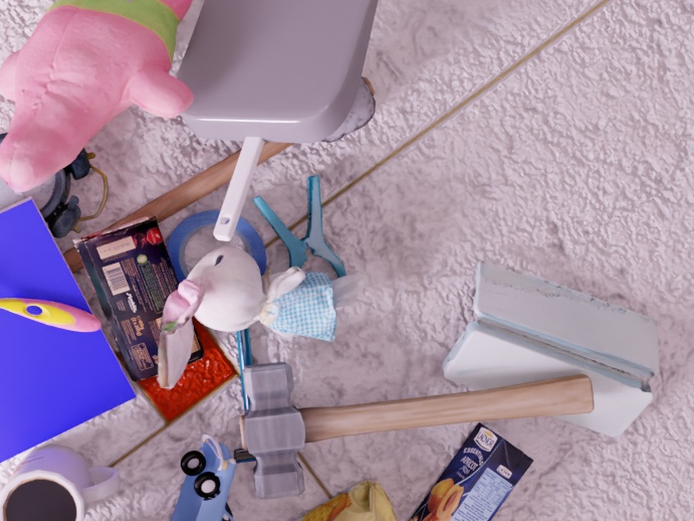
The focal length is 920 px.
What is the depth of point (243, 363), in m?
0.862
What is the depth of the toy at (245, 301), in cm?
81.3
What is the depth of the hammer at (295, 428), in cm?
84.3
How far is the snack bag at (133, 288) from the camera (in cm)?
83.2
